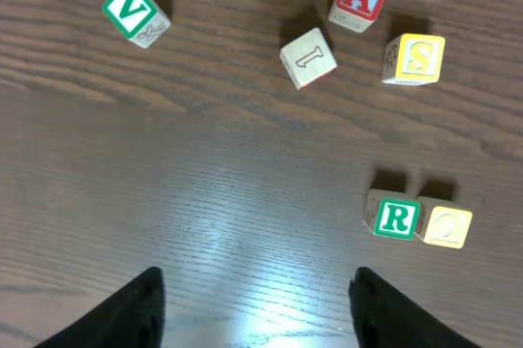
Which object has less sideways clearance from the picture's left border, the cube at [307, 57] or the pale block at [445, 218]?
the cube
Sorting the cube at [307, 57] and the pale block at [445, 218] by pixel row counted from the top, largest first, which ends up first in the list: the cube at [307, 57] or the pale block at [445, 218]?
the pale block
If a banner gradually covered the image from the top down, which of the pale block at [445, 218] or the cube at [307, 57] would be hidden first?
the cube
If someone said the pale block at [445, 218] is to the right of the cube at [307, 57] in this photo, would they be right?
yes
